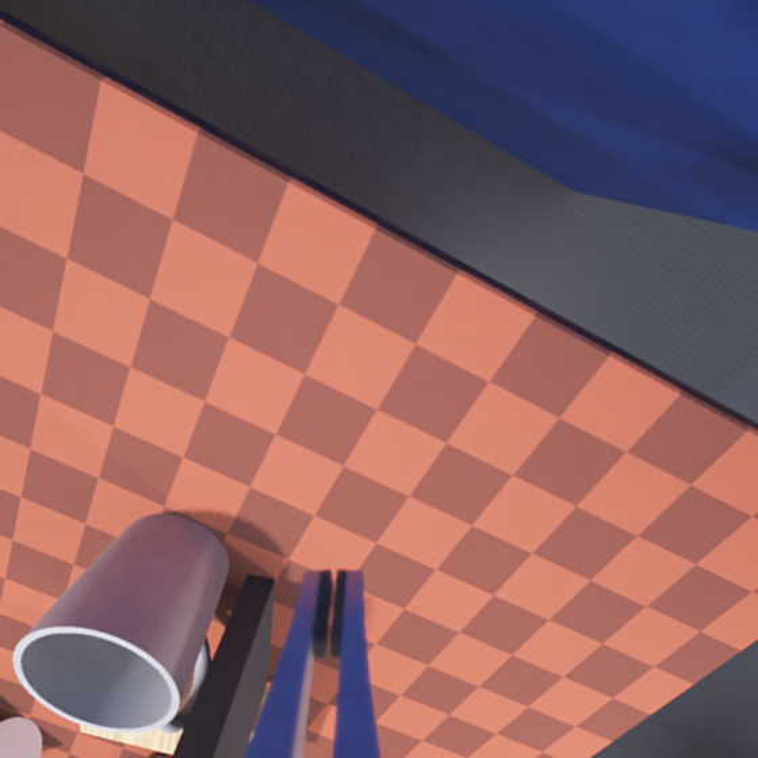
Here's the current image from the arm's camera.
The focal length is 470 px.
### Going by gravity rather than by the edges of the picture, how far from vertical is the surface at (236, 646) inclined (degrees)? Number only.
0

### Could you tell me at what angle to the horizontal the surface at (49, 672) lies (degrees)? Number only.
88

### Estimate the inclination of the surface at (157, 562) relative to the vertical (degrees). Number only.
5

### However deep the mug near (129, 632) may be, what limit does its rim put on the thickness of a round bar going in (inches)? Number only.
3

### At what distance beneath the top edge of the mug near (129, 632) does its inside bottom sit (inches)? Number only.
3

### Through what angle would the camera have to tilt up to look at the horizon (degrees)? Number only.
64

